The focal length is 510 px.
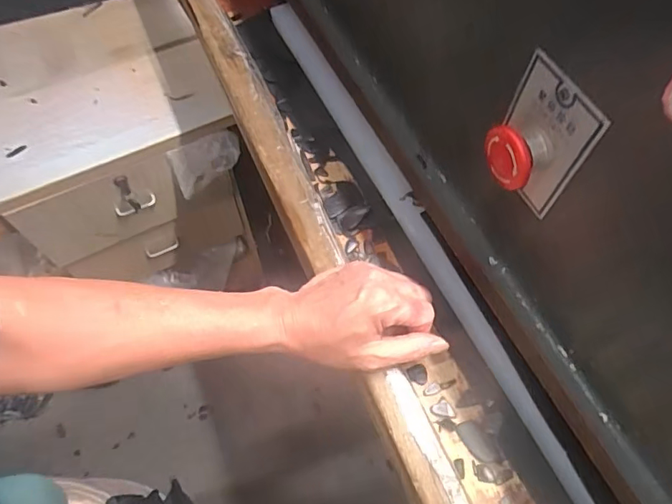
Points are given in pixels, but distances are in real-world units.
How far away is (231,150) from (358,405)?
0.756m

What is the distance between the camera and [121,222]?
937 millimetres

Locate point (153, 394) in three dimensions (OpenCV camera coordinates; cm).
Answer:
(-47.6, 37.1, 133.1)

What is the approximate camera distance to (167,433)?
1303 mm

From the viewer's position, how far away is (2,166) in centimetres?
80.0

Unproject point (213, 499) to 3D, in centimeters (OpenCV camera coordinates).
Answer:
(-29.7, 60.1, 123.9)

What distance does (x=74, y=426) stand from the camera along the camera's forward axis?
1.284m

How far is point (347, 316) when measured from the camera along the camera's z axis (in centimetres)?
38.7

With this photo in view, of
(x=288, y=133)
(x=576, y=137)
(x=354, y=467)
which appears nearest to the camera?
(x=576, y=137)

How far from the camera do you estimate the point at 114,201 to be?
0.871 metres

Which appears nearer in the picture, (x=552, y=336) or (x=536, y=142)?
(x=536, y=142)

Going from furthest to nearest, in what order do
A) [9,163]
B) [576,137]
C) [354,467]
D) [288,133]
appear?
[354,467] → [9,163] → [288,133] → [576,137]

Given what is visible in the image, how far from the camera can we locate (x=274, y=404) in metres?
1.331

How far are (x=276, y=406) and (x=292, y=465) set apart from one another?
0.150 meters

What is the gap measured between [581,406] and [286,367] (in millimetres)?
1059

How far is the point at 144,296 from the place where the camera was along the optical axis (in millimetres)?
385

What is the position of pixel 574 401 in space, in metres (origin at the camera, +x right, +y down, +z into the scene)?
(0.165, 0.103, 0.353)

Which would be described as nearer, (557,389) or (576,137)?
(576,137)

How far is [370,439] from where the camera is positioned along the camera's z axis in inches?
50.25

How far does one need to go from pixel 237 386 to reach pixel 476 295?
1041 mm

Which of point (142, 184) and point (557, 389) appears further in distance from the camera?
point (142, 184)

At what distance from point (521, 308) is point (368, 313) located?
116 mm

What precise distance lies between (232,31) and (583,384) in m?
0.530
